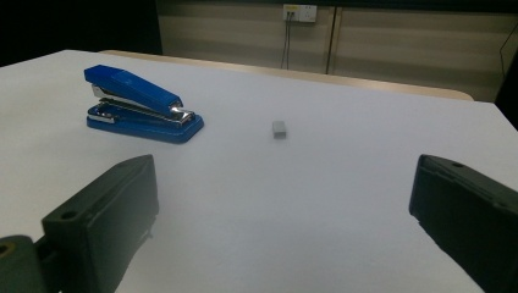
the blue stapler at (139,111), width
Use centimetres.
roughly 5.9 centimetres

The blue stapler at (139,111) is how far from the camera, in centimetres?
roughly 28.7 centimetres

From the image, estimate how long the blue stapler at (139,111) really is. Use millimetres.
roughly 126 millimetres

